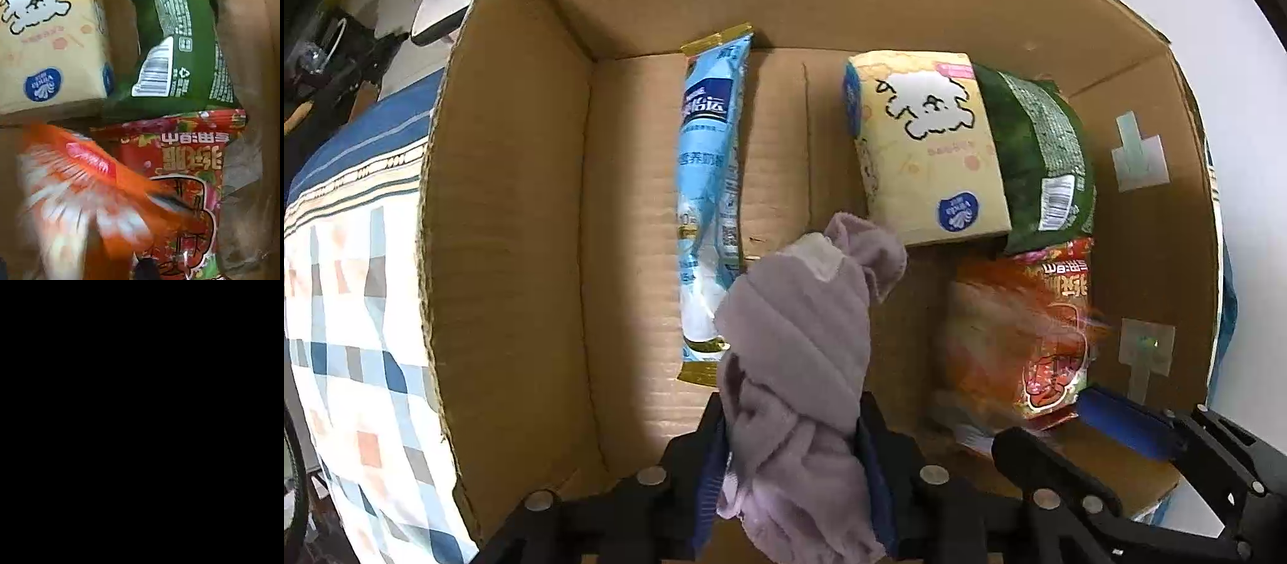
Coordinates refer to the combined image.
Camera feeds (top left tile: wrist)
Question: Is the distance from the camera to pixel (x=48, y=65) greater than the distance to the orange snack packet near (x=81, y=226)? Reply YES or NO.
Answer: YES

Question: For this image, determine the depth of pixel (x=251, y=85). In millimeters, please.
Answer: 209 millimeters

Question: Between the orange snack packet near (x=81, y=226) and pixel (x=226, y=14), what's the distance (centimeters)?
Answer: 18.0 centimeters

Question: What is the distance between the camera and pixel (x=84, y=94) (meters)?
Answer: 0.165 meters

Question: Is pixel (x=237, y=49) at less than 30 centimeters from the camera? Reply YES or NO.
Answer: YES

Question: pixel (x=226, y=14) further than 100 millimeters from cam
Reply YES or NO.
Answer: YES

